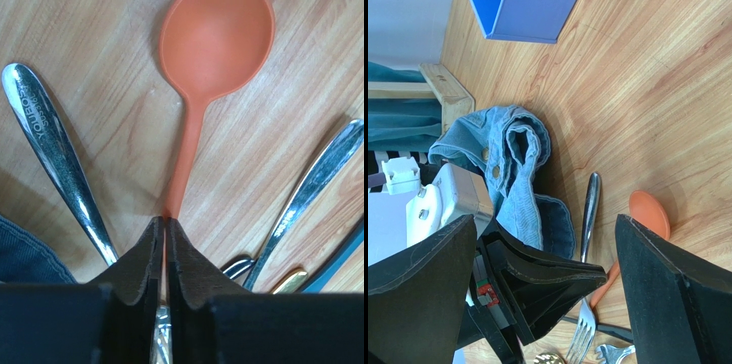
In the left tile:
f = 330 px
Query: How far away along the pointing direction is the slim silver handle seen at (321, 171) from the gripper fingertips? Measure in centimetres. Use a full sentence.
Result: Along the gripper's pointing direction, the slim silver handle seen at (321, 171) lies ahead of the fingertips by 2.6 centimetres.
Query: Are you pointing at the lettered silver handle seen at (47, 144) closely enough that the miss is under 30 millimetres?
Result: no
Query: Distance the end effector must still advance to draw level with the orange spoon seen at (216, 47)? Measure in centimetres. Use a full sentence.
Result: The remaining forward travel before the fingers are even with the orange spoon seen at (216, 47) is 3.8 centimetres.
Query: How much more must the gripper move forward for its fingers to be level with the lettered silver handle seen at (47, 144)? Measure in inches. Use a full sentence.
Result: To be level with the lettered silver handle seen at (47, 144), the gripper must still advance 0.6 inches.
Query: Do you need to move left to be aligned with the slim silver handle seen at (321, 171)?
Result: no
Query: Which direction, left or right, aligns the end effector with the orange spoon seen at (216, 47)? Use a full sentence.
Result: To line up with the orange spoon seen at (216, 47), the gripper must shift right.
